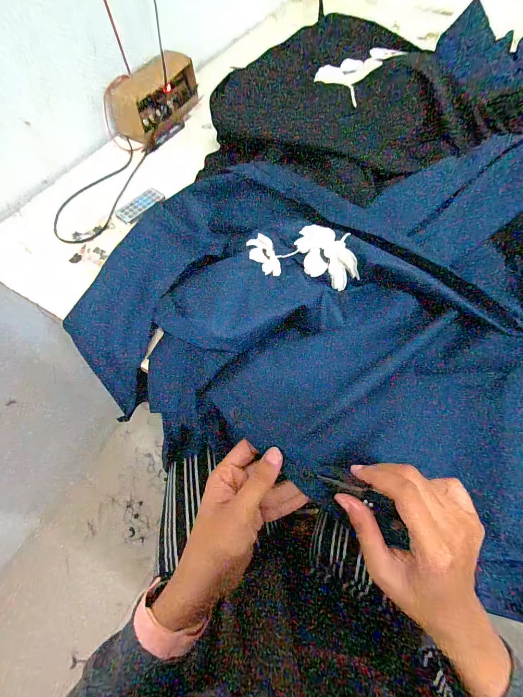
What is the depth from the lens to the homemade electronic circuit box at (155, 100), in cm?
62.7
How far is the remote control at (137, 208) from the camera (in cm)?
53.8
